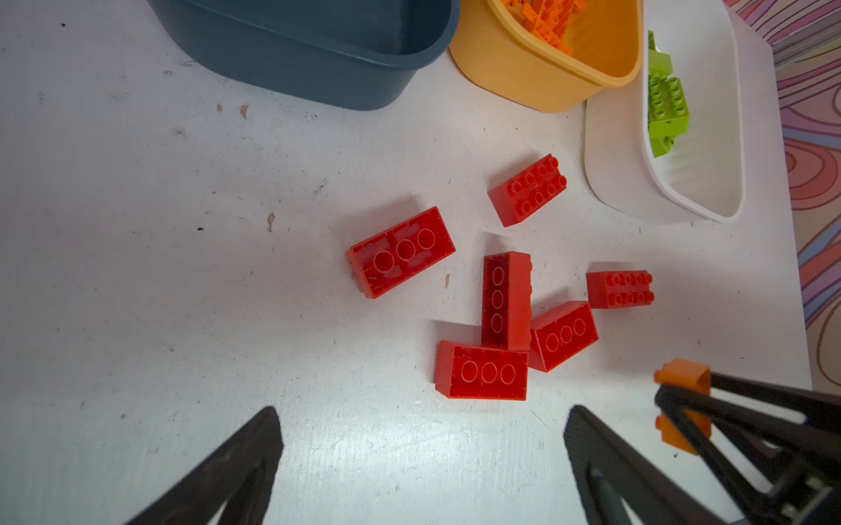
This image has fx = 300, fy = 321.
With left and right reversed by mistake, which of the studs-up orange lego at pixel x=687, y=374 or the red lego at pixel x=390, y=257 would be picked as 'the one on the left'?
the studs-up orange lego
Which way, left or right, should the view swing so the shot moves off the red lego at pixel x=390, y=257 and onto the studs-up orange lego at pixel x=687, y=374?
right
